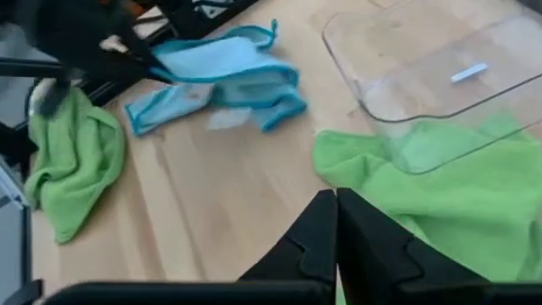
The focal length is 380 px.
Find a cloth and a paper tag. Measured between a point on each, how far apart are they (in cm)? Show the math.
Cloth: at (78, 137), depth: about 57.4 cm
Paper tag: at (231, 118), depth: about 52.9 cm
Offset in the image plane: about 24.4 cm
Depth offset = 57.4 - 52.9 = 4.5 cm
Total distance = sqrt(offset in the image plane^2 + depth offset^2) = sqrt(24.4^2 + 4.5^2) = 24.8 cm
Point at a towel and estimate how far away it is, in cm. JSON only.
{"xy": [470, 205], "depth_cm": 32.5}
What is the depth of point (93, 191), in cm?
50.5
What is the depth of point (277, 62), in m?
0.493
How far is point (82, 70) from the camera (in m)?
0.351
